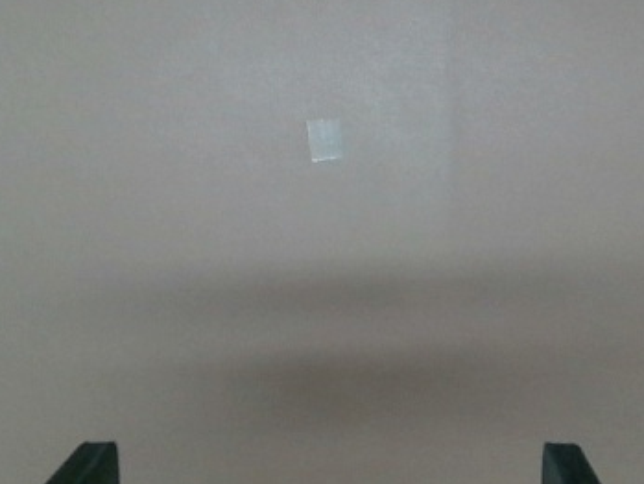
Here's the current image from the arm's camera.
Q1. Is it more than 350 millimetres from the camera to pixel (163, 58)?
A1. yes

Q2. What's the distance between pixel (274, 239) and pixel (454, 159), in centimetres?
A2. 14.5 centimetres

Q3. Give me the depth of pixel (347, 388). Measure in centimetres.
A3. 54.1 centimetres

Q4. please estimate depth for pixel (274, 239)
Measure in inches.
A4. 20.9 inches

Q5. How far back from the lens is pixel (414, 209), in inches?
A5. 20.6 inches

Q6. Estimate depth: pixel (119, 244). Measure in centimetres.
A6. 53.9 centimetres

